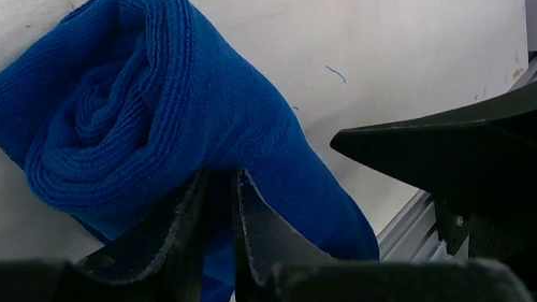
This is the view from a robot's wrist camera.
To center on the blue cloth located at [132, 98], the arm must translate left.
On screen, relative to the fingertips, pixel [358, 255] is lower.
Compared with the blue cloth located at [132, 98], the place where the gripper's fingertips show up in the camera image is lower.
